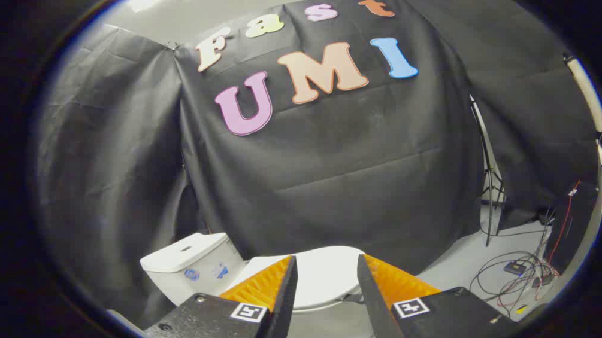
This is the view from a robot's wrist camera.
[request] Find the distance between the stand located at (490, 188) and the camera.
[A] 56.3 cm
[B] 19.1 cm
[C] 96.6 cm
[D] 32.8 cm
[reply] A
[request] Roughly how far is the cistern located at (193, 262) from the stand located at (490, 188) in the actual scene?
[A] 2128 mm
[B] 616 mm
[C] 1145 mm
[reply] C
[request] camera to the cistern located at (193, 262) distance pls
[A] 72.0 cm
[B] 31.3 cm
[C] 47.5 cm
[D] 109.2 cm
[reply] B
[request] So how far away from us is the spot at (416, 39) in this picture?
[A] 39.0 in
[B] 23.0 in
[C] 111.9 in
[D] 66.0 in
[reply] B
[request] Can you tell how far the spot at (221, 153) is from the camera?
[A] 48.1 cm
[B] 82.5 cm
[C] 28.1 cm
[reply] B
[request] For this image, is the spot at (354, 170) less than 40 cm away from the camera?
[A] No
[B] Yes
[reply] A
